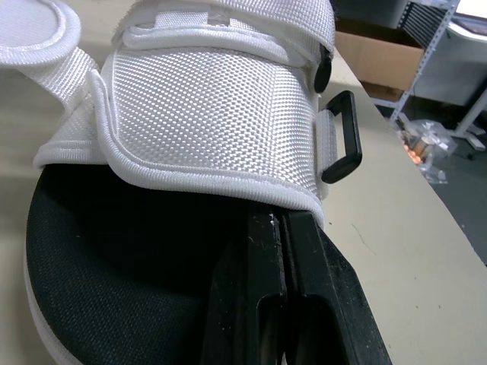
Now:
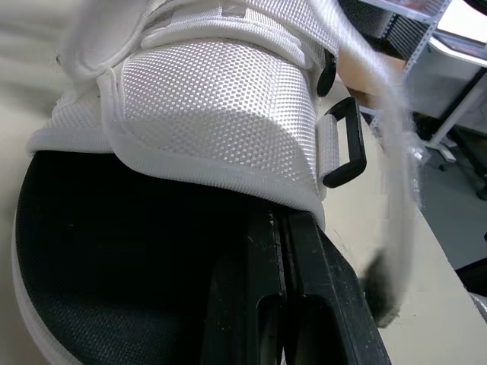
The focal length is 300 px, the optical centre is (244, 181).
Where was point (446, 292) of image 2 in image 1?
[473, 281]
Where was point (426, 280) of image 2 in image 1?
[451, 269]
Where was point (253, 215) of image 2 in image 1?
on the gripper
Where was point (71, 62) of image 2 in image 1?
moved
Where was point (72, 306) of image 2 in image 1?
moved
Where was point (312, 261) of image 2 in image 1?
on the gripper
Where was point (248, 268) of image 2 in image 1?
on the gripper
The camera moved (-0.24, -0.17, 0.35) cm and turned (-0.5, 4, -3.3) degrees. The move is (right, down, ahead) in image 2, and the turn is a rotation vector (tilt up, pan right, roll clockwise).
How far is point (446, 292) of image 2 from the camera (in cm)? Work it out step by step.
In image 1: (473, 281)
Lens distortion: small
Corrected for the turn = (473, 281) rotated by (0.5, -4, 3.3) degrees = (435, 285)
Shift in x = 435 - 446 = -11 px
Pixels from centre = 435 - 244 = 191 px
Depth = (focal length * move right - pixels from centre * move ahead) / shift = (300 * (-0.24) - 191 * 0.35) / (-11) = (-72 - 66.85) / (-11) = -138.85 / (-11) = 12.6 cm
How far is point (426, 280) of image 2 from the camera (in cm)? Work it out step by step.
In image 1: (451, 269)
Lens distortion: small
Corrected for the turn = (451, 269) rotated by (0.5, -4, 3.3) degrees = (416, 273)
Shift in x = 416 - 426 = -10 px
Pixels from centre = 416 - 244 = 172 px
Depth = (focal length * move right - pixels from centre * move ahead) / shift = (300 * (-0.24) - 172 * 0.35) / (-10) = (-72 - 60.2) / (-10) = -132.2 / (-10) = 13.2 cm
